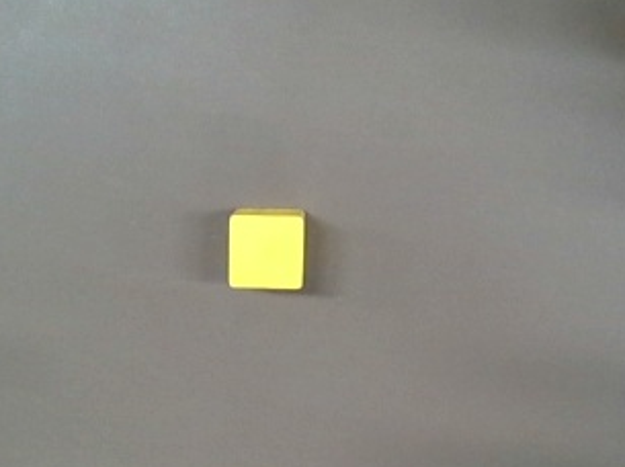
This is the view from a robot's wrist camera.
the yellow block grasp width:
5 centimeters.
the yellow block depth:
53 centimeters.
